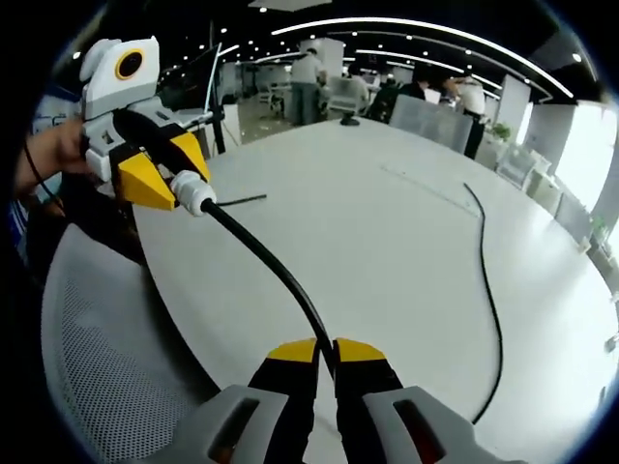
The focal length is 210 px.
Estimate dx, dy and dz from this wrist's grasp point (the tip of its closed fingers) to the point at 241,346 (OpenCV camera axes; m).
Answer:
(-0.091, 0.059, 0.072)

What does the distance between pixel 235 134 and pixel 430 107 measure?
171.3cm

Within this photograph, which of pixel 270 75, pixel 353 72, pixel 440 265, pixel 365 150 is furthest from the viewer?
pixel 270 75

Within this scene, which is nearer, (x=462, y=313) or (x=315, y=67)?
(x=462, y=313)

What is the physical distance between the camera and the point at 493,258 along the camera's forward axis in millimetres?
305

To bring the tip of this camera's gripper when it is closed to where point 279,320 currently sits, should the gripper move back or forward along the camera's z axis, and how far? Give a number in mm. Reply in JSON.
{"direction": "forward", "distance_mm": 100}

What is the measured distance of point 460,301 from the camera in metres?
0.24

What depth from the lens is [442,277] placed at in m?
0.27

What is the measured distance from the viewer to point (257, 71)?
3.87m

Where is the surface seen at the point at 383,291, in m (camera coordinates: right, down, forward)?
(0.087, 0.068, 0.259)

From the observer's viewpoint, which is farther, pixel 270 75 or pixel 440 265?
pixel 270 75

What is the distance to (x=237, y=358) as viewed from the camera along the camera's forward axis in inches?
7.38

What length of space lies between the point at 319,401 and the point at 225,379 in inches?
4.03

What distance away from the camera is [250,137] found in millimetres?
2771

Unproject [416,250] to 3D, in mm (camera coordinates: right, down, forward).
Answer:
(163, 17, 313)

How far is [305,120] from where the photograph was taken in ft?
10.10

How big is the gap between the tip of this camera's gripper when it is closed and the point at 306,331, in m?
0.10

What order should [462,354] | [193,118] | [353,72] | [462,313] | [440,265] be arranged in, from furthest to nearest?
[353,72] → [193,118] → [440,265] → [462,313] → [462,354]

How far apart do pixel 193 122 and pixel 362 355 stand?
0.66 metres

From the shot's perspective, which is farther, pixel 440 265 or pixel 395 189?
pixel 395 189

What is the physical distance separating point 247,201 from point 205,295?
0.21m

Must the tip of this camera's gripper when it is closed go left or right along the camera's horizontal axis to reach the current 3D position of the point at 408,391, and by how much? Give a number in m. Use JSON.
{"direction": "right", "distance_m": 0.026}

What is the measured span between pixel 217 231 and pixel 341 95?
3.07m

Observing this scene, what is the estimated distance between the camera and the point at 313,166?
50.8 cm

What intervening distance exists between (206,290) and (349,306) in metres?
0.19

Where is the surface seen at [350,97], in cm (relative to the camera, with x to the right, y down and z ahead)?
(47.2, -209.7, 243.3)

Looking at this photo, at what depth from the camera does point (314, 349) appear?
89 mm
